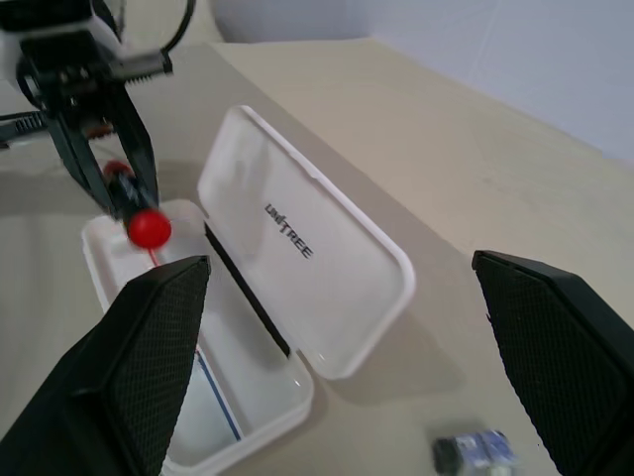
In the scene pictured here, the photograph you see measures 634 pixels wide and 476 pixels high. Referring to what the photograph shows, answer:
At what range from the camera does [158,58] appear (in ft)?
0.712

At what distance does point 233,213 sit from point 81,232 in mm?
117

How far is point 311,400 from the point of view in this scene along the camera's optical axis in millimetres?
219

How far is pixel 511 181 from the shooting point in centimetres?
44.8

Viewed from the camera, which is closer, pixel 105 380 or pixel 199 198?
pixel 105 380

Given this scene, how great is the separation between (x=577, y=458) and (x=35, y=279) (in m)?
0.303

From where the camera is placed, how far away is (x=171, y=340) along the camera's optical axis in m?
0.076

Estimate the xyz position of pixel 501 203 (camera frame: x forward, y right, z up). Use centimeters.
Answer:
(41.0, 20.2, 3.5)

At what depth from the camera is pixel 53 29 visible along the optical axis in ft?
0.638

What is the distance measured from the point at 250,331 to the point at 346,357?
0.232ft

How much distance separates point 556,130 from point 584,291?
24.53 inches

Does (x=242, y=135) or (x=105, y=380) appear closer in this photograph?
(x=105, y=380)

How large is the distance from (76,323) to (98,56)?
15.8cm

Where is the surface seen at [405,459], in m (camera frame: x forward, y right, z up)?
(0.207, 0.051, -0.120)

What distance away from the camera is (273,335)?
249 millimetres

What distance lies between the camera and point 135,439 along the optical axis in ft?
0.200

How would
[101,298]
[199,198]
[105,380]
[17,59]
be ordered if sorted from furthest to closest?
[199,198] → [101,298] → [17,59] → [105,380]

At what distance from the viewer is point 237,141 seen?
11.93 inches

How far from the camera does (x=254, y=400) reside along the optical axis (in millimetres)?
221

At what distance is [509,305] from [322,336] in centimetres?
15.4

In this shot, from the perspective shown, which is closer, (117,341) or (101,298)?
(117,341)

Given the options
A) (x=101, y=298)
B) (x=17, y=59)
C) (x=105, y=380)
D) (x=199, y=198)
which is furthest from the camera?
(x=199, y=198)

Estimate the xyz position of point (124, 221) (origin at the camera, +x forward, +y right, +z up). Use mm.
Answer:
(223, -108, 9)
